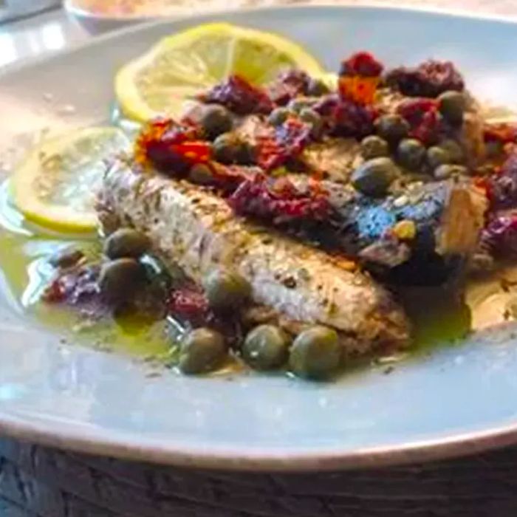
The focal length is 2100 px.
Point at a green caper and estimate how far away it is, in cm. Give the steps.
Location: (315, 353)
Opposite edges: (296, 374), (334, 331)
Apparent size = √((334 − 296)² + (374 − 331)²) = 57 px
True size ≈ 1.0 cm
Distance = focal length × true size / apparent size = 2100 × 1.0 / 57 = 36.8 cm
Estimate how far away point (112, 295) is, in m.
0.417
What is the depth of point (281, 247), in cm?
40.2
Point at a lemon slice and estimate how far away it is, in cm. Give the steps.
Location: (202, 67)
Opposite edges: (115, 89), (298, 45)
Apparent size = √((298 − 115)² + (89 − 45)²) = 188 px
True size ≈ 4.6 cm
Distance = focal length × true size / apparent size = 2100 × 4.6 / 188 = 51.4 cm
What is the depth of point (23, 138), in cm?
49.9
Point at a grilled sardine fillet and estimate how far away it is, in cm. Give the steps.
Location: (253, 256)
Opposite edges: (105, 183), (406, 336)
Apparent size = √((406 − 105)² + (336 − 183)²) = 338 px
True size ≈ 6.5 cm
Distance = focal length × true size / apparent size = 2100 × 6.5 / 338 = 40.4 cm
